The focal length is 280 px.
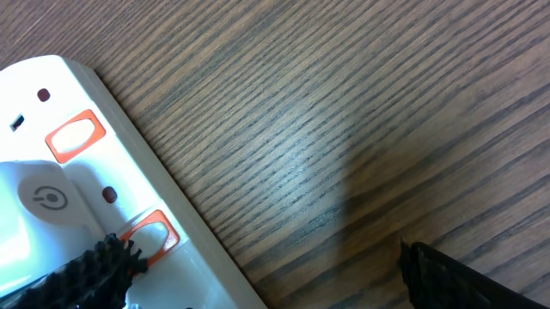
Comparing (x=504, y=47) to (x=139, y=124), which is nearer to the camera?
(x=504, y=47)

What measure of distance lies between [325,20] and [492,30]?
62 millimetres

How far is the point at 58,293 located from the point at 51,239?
2.4cm

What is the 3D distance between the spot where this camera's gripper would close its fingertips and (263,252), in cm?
2.3

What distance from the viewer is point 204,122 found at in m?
0.13

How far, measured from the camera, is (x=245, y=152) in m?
0.12

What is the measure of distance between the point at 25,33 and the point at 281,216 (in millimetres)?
177

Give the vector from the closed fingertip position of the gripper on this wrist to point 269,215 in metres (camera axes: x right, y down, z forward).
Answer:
(-0.001, -0.009, 0.023)

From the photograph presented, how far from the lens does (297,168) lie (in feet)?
0.38

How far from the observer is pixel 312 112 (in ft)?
0.38

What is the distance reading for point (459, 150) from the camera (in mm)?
103

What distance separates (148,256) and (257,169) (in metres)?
0.05

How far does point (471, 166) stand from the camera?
10.1 centimetres

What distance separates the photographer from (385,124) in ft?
0.36

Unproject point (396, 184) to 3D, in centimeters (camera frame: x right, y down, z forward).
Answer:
(4.8, 1.2, 10.7)

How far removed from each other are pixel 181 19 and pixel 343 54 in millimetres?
79

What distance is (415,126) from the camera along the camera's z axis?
10.7 cm

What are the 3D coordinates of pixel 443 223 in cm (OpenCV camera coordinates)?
(6.3, 2.6, 10.2)

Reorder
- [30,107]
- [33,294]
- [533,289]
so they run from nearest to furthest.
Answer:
[33,294]
[533,289]
[30,107]

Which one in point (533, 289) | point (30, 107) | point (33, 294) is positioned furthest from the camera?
point (30, 107)

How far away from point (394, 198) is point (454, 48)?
62 millimetres

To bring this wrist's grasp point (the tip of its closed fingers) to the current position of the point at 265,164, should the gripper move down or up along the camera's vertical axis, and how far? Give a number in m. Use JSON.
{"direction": "up", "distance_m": 0.030}

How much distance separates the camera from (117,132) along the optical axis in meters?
0.12

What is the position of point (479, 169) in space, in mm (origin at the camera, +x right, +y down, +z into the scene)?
(76, 6, 101)

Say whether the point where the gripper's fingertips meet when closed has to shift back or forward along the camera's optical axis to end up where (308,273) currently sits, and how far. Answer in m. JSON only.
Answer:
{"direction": "forward", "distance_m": 0.017}

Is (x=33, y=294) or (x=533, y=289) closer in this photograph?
(x=33, y=294)
